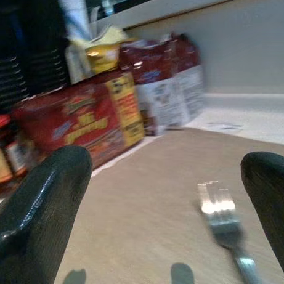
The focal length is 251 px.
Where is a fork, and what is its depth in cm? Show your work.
Pixel: (224, 225)
Endpoints: (214, 239), (242, 229)
Apparent size = √((242 − 214)² + (239 − 229)²) = 30 px
Actual size ≈ 2.7 cm
Distance = focal length × actual size ÷ apparent size = 251 × 2.7 ÷ 30 = 22.6 cm
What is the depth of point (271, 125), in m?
0.40
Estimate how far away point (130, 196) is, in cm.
29.8
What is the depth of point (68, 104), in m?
0.34
